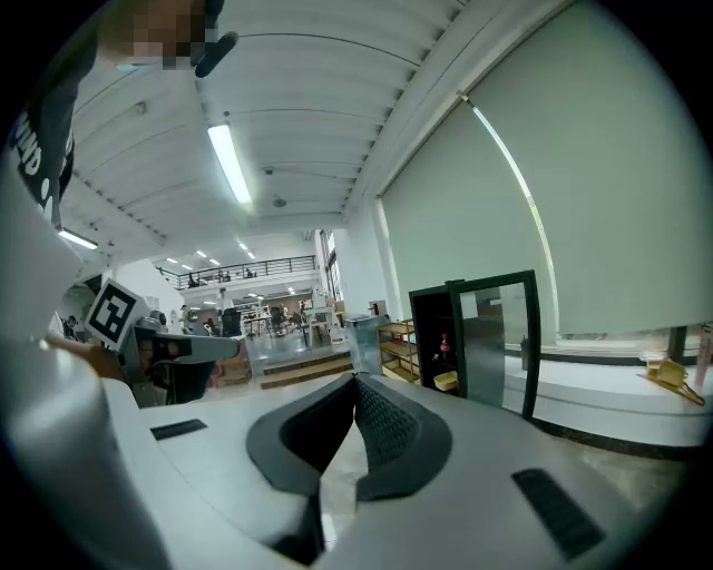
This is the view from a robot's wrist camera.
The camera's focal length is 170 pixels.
If I drew a straight line from the yellow tray seen at column 446, row 383 to pixel column 304, row 166, how long would it be? Reply in plain English. Answer: Estimated: 2.72 meters.
What's the depth to pixel column 388, row 318? Reply in plain English. Answer: 2.24 meters or so.
Please determine how far apart pixel column 403, row 188 and pixel column 481, row 334 are. Reply in plain English. Answer: 1.96 meters
Who's farther from the camera here, pixel column 430, row 189 or the yellow tray seen at column 446, row 383? Reply in plain English. Answer: Pixel column 430, row 189.
So how far away from us is pixel column 304, row 166 in this picture? Reply in plain English. Answer: Pixel column 304, row 166 sits about 1.90 meters away.
Estimate the camera's range to pixel column 481, row 334. Reply in plain English. Answer: Its depth is about 0.60 meters.
